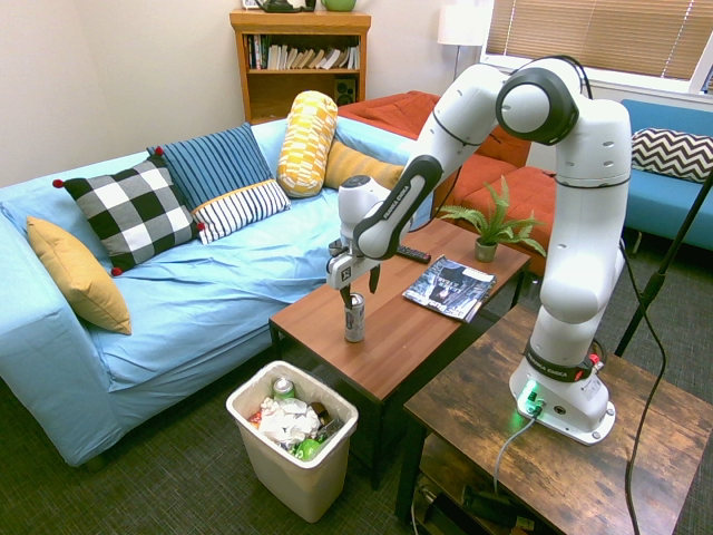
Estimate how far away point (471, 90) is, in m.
0.730
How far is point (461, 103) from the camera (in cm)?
74.4
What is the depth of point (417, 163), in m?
0.802
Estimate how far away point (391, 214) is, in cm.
86.0
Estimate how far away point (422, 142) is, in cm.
81.1
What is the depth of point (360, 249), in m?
0.921
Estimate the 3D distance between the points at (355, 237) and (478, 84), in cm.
36.8
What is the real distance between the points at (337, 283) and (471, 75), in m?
0.536
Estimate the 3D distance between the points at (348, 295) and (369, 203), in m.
0.260
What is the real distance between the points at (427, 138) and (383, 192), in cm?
19.3
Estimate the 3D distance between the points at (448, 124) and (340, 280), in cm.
44.8
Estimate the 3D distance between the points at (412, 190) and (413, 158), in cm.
5.6
